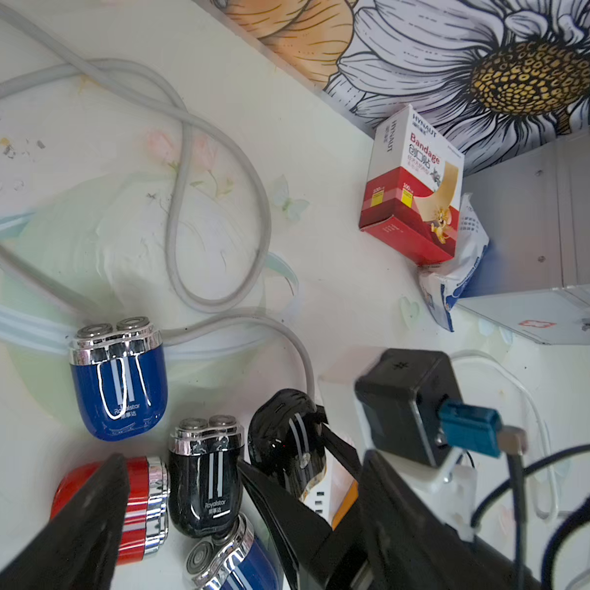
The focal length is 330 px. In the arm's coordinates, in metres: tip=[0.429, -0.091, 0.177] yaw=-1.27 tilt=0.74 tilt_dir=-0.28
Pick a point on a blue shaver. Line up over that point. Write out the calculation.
Blue shaver: at (119, 381)
Where the gripper would land: (154, 395)
Offset right in the image: about -0.022 m
Offset up in the image: about 0.011 m
Image right, in the arm's axes = (cos(yaw), sin(yaw)) = (cos(-1.27), sin(-1.27)) = (0.296, -0.955)
Image up, in the arm's axes = (-sin(yaw), cos(yaw)) = (0.955, 0.296)
Move = offset right * image right + offset up * image up = -0.022 * (0.296, -0.955) + 0.011 * (0.955, 0.296) = (0.004, 0.024) m
Target = tip + move = (0.429, -0.091) + (0.004, 0.024) = (0.433, -0.067) m
Length of the move = sqrt(0.004^2 + 0.024^2) = 0.024 m
Lined up already (within 0.02 m)? 0.024 >= 0.02, so no
